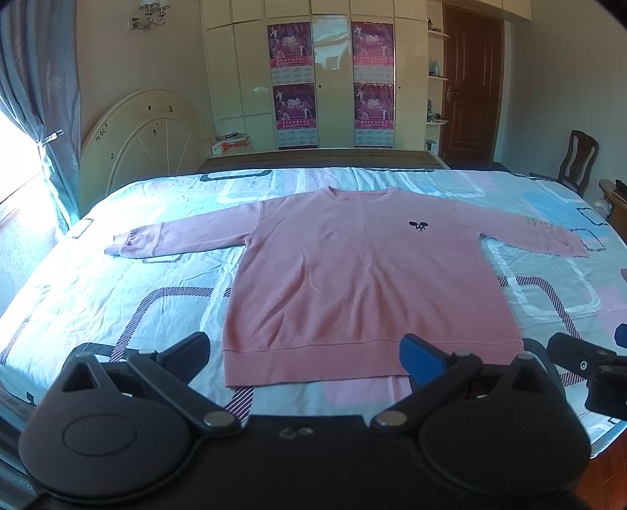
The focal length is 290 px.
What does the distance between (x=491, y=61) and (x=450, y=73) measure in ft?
2.162

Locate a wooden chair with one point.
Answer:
(580, 161)

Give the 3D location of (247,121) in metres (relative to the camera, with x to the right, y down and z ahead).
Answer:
(-0.593, -1.449, 2.627)

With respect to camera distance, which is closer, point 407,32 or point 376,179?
point 376,179

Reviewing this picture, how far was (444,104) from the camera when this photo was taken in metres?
2.789

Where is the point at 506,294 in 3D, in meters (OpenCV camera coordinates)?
(0.377, 0.053, 0.455)

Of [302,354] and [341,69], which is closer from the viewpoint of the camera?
[302,354]

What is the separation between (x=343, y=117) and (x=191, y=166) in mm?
1517

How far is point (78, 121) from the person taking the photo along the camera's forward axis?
82.5 cm

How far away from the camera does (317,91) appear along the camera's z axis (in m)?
2.436

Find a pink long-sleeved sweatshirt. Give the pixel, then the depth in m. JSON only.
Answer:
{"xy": [365, 275], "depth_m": 0.519}

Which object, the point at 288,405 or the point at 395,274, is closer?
the point at 288,405

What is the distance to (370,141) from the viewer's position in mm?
2720

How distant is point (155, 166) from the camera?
157.4cm

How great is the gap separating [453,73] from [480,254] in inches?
129.16

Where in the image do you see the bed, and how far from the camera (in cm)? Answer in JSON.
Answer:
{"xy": [118, 298], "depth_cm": 50.4}

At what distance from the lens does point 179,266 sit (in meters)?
0.581

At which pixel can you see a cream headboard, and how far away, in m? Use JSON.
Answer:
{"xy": [137, 141], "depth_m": 1.353}

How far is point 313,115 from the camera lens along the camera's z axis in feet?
8.481

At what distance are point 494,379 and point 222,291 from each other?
0.488 metres

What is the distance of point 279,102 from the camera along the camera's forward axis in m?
2.509
